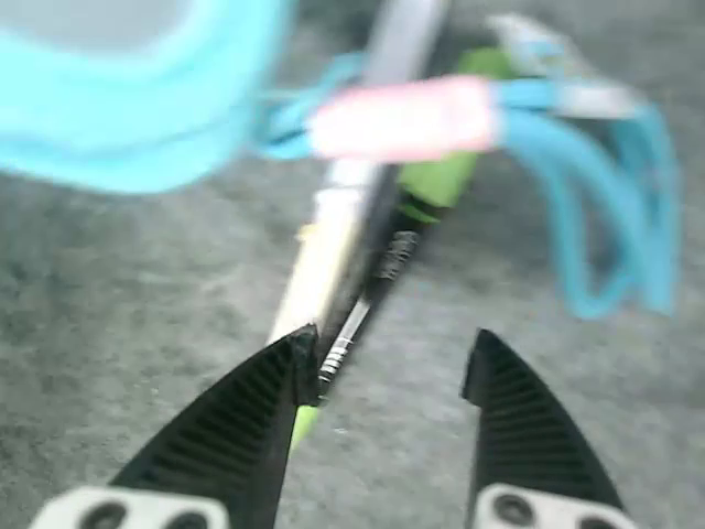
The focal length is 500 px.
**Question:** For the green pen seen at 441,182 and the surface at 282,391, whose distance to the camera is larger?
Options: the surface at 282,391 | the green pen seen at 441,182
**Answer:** the green pen seen at 441,182

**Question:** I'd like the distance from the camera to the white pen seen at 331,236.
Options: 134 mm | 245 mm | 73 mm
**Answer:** 134 mm

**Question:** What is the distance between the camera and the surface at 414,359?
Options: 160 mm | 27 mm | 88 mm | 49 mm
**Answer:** 160 mm

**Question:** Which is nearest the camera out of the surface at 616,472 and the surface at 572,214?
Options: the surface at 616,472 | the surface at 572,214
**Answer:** the surface at 572,214

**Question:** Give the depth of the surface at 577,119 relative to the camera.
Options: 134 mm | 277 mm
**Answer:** 134 mm

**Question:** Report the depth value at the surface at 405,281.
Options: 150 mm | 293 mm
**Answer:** 150 mm

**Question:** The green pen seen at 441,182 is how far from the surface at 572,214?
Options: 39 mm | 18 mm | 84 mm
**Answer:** 39 mm

